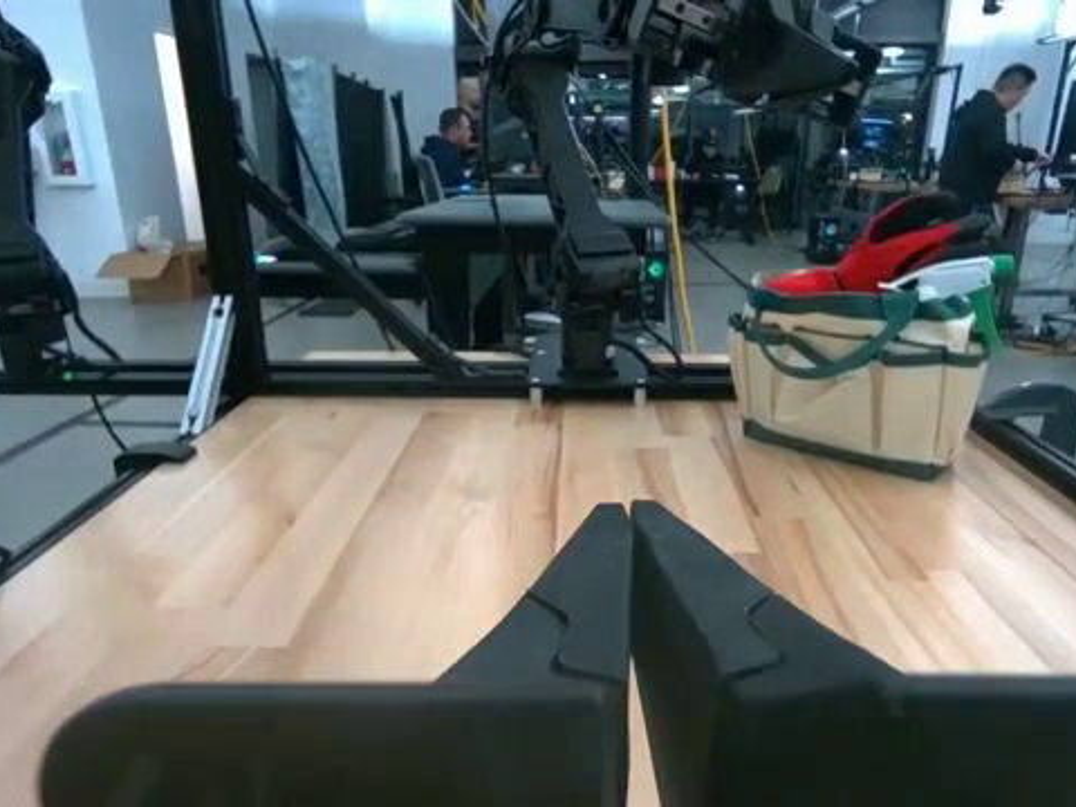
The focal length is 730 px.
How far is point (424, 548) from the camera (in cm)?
47.8
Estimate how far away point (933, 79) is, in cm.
507.4
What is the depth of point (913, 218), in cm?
58.8
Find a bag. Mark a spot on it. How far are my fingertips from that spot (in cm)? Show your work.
Where the fingertips would meet: pixel (629, 530), depth ≈ 10.9 cm
Bag: pixel (857, 366), depth ≈ 55.9 cm
Ahead = object depth - fingertip depth = 55.9 - 10.9 = 45.0 cm
Right of the fingertips ≈ 22.0 cm
Down from the fingertips ≈ -5.0 cm
Total distance = √(ahead² + right² + down²) = √(45.0² + 22.0² + (-5.0)²) = 50.3 cm
